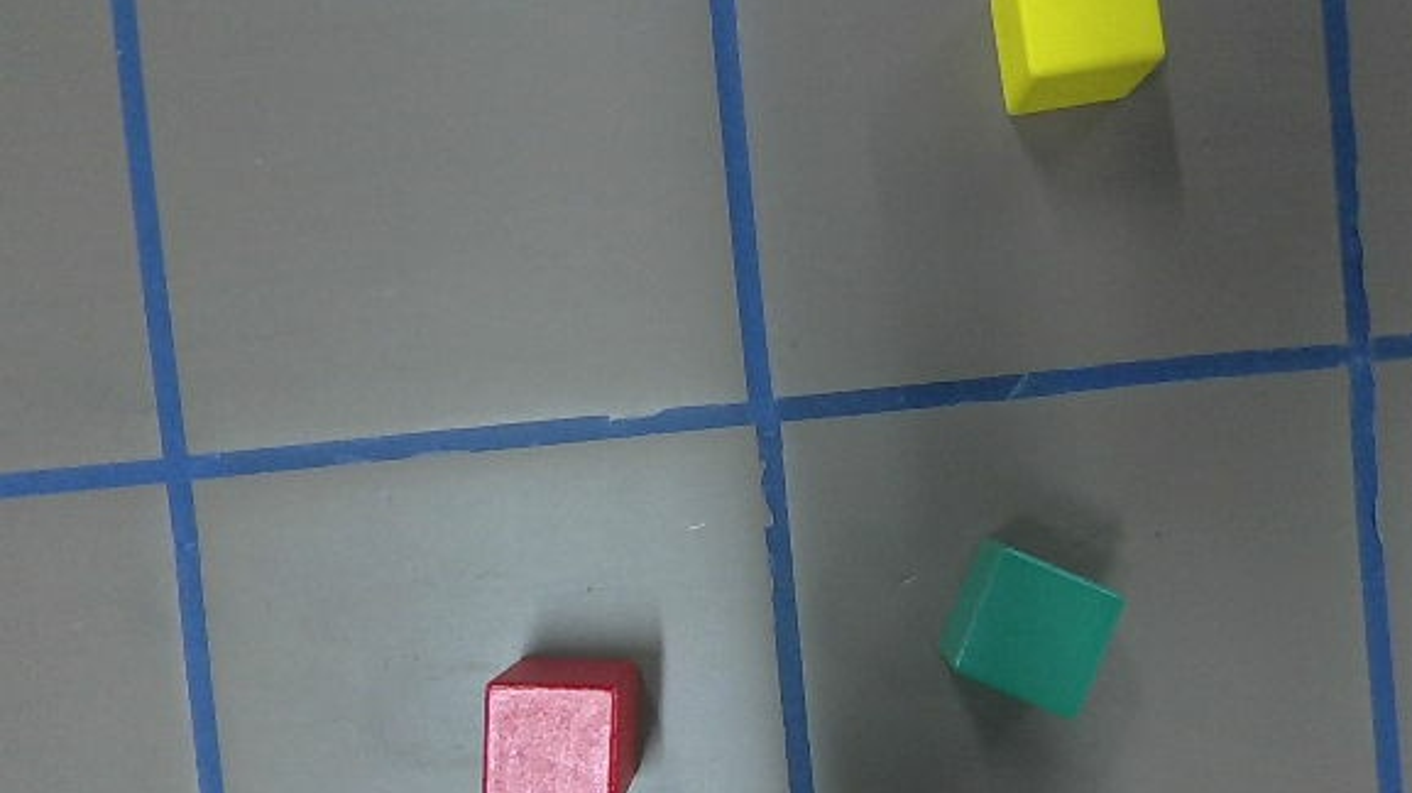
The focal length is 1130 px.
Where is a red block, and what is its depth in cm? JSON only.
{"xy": [564, 718], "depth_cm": 41.0}
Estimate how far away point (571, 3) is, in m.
0.452
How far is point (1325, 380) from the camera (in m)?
0.457
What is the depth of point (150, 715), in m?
0.460
